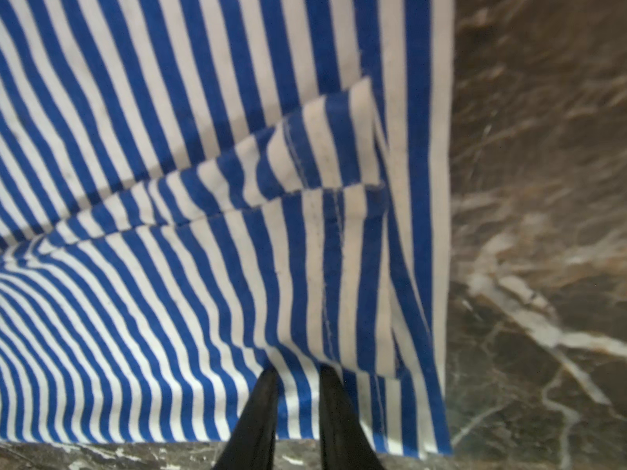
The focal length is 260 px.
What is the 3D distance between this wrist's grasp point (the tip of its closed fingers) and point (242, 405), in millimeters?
28

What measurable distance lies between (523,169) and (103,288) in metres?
0.13

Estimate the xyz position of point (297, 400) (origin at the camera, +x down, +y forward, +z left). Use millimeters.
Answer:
(57, 99, 6)

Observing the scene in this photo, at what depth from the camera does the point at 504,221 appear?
0.07 meters

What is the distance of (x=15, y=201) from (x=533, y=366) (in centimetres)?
17.0

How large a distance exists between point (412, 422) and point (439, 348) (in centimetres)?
3.0

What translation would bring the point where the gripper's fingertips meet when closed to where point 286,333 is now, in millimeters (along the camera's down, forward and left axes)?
(-20, -9, 3)

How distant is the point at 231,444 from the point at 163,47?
0.290ft

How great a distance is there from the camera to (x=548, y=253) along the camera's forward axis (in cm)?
7.1

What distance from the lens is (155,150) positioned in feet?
0.22

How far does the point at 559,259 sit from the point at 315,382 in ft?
0.26

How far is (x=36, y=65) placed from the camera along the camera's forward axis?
0.06 m

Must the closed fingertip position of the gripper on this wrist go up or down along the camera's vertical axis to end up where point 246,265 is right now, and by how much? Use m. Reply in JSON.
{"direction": "up", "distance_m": 0.041}

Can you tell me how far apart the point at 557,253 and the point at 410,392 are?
0.189ft

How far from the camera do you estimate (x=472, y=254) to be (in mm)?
73

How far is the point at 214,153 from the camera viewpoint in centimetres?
6.7

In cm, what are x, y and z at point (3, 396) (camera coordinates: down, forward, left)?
(7.7, 12.4, 15.8)

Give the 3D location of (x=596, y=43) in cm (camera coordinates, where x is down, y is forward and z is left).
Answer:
(-3.4, 5.3, -5.4)

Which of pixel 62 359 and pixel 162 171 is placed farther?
pixel 62 359

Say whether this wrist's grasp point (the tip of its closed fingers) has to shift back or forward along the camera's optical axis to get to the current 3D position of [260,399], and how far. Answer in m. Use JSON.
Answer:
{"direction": "back", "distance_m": 0.017}

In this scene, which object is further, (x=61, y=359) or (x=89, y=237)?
(x=61, y=359)

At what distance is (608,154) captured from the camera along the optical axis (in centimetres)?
6.1

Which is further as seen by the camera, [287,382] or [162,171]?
[287,382]

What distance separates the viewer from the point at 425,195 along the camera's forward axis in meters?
0.07

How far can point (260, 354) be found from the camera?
3.63 inches
